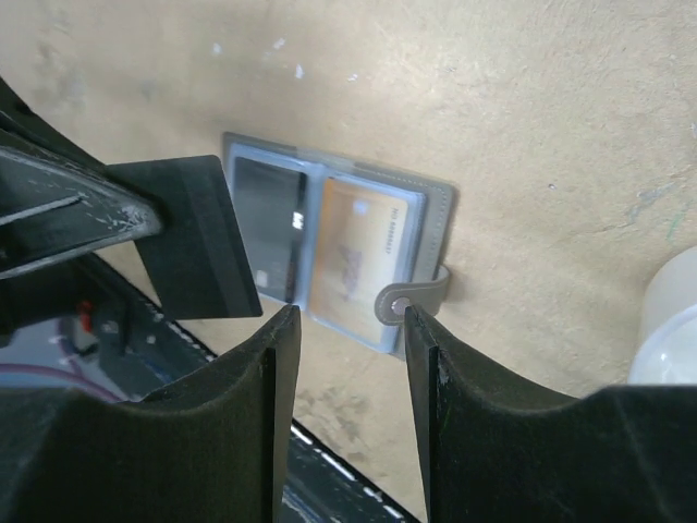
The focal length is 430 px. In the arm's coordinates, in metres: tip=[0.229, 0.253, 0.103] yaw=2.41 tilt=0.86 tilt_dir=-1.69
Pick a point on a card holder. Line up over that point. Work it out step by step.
Card holder: at (342, 234)
Going straight down, the gripper lands at: (451, 264)
Error right in the image: about -0.060 m
Error up in the image: about 0.012 m
Image right, in the arm's axes = (cos(yaw), sin(yaw)) = (cos(2.41), sin(2.41)) = (-0.744, 0.668)
Image up, in the arm's axes = (-sin(yaw), cos(yaw)) = (-0.668, -0.744)
Move = error right * image right + error up * image up = -0.060 * (-0.744, 0.668) + 0.012 * (-0.668, -0.744) = (0.037, -0.049) m
Target = tip + move = (0.229, 0.253) + (0.037, -0.049) = (0.266, 0.204) m
Distance to move = sqrt(0.037^2 + (-0.049)^2) = 0.061 m
Already lined up (within 0.02 m)? 0.061 >= 0.02, so no
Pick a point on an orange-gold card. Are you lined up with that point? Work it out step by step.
Orange-gold card: at (362, 220)
Going straight down, the gripper lands at: (451, 264)
Error right in the image: about -0.046 m
Error up in the image: about 0.022 m
Image right, in the arm's axes = (cos(yaw), sin(yaw)) = (cos(2.41), sin(2.41)) = (-0.744, 0.668)
Image up, in the arm's axes = (-sin(yaw), cos(yaw)) = (-0.668, -0.744)
Move = error right * image right + error up * image up = -0.046 * (-0.744, 0.668) + 0.022 * (-0.668, -0.744) = (0.020, -0.047) m
Target = tip + move = (0.229, 0.253) + (0.020, -0.047) = (0.249, 0.206) m
Distance to move = sqrt(0.020^2 + (-0.047)^2) = 0.051 m
Lined up (within 0.02 m)? 0.051 >= 0.02, so no
